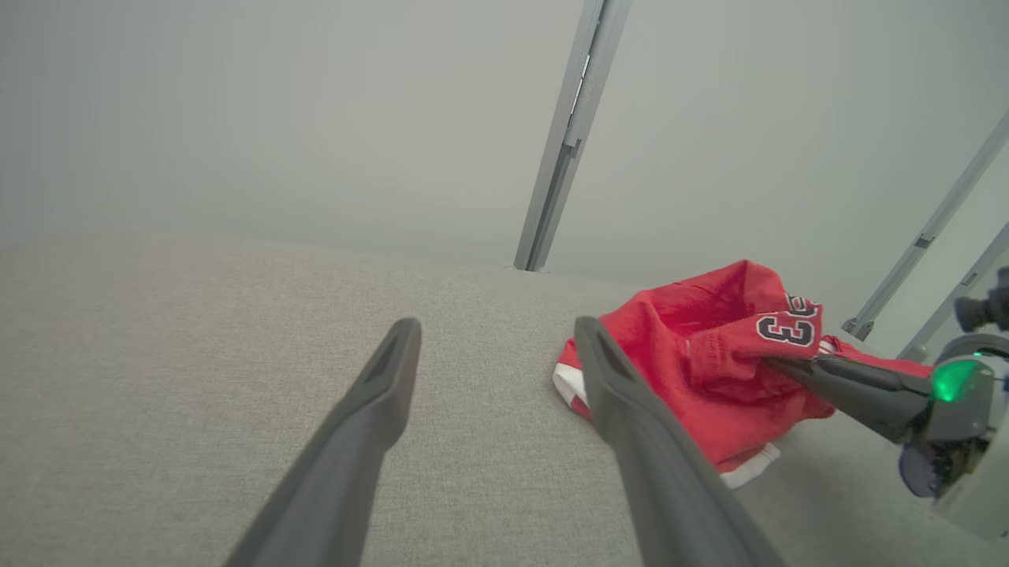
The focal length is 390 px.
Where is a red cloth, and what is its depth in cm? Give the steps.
Position in the image: (723, 394)
Endpoints: (688, 279), (787, 430)
Size in pixels = sqrt((787 - 688)**2 + (430 - 279)**2) = 181 px
True size ~ 12.2 cm
Depth = focal length * true size / size in pixels = 390 * 12.2 / 181 = 26.3 cm
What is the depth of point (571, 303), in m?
0.419
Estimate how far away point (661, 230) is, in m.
0.834
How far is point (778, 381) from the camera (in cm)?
25.0
